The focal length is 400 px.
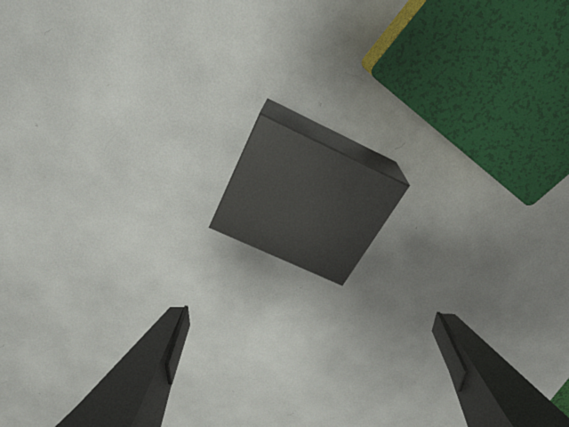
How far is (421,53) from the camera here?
14.6 cm

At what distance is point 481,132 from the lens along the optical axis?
15.7 centimetres

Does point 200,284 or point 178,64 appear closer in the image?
point 178,64

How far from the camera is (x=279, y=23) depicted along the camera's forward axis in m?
0.18

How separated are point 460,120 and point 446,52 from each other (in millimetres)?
26

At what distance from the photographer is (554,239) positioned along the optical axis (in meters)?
0.22

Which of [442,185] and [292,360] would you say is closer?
[442,185]

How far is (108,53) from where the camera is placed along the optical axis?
7.55 inches

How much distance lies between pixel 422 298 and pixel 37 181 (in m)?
0.23

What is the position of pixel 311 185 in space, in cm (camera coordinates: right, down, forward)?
(1.2, -1.2, 17.9)

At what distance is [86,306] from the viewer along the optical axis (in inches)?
10.27

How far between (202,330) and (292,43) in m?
0.18

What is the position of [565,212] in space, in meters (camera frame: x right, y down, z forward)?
(0.148, -0.001, 0.213)

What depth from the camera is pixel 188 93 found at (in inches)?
7.78

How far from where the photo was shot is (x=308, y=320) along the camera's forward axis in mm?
255

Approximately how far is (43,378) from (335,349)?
0.21 metres

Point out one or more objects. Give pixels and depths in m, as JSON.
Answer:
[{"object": "sponge", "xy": [486, 83], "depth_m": 0.149}, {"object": "box", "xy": [308, 194], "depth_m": 0.181}]

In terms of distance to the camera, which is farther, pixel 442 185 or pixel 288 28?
pixel 442 185
